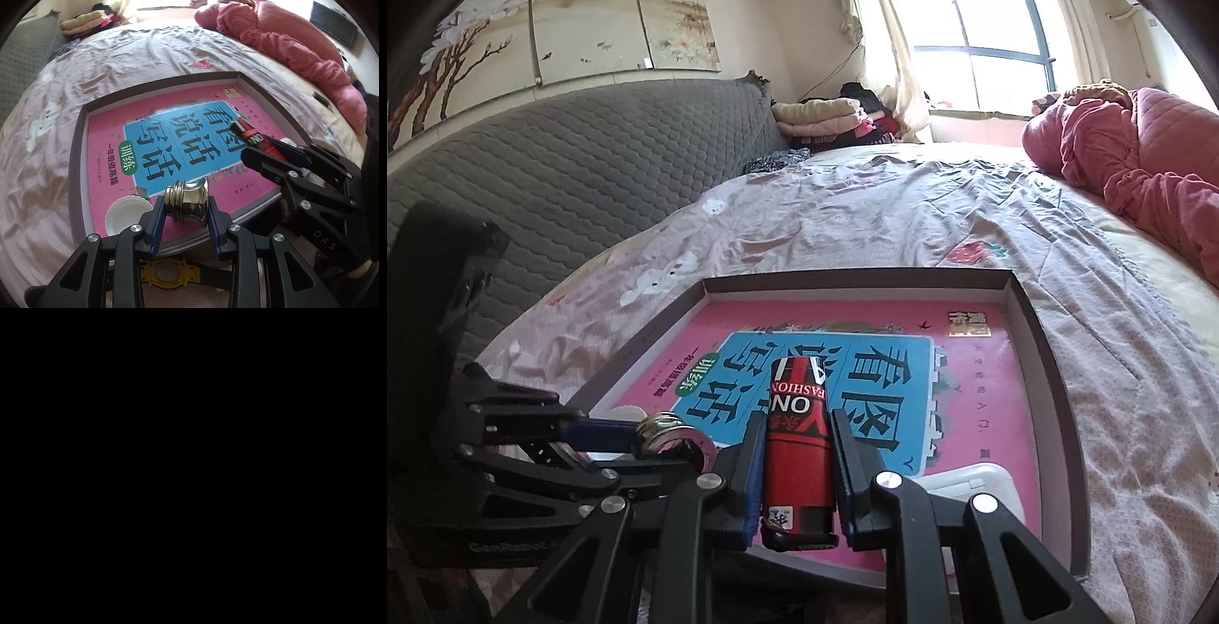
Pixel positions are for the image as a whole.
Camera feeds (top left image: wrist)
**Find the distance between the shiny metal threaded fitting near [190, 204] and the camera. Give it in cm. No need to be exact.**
It's roughly 10 centimetres from the lens.

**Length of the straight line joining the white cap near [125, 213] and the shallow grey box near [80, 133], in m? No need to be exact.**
Approximately 0.14 metres.

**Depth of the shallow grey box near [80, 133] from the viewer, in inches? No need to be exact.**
About 6 inches.

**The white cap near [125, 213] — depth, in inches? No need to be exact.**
That's 5 inches.

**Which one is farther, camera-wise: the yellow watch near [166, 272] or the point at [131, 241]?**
That would be the yellow watch near [166, 272].

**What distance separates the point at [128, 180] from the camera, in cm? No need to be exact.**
Looks like 15 centimetres.

